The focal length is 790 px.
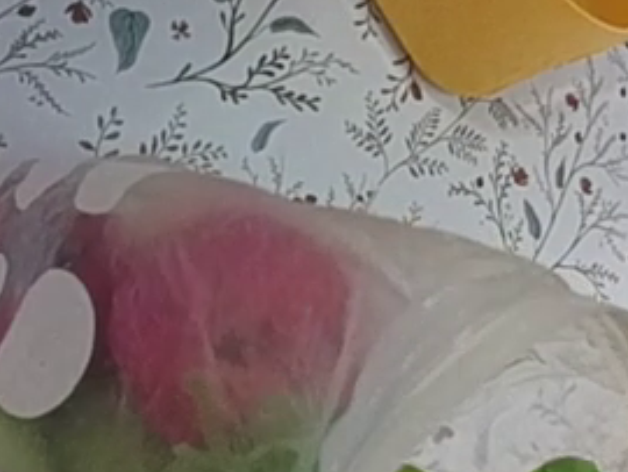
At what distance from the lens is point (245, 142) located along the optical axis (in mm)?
363

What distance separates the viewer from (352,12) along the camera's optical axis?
1.360ft

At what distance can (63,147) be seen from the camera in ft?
1.05

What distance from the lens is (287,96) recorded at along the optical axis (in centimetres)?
38.0

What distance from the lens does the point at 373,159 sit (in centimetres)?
39.6

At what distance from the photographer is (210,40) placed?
1.206ft

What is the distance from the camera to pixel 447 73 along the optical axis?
1.331ft

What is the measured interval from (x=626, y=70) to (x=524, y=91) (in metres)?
0.12

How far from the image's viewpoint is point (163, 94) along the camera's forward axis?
0.35m

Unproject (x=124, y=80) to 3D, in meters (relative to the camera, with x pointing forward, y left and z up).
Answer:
(0.341, 0.084, 0.068)

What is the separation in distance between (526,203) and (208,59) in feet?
0.65

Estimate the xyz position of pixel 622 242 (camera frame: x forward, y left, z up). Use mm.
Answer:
(471, -192, -8)

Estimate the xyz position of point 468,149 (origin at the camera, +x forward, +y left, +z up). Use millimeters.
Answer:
(429, -85, 46)

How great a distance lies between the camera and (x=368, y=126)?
39.9cm
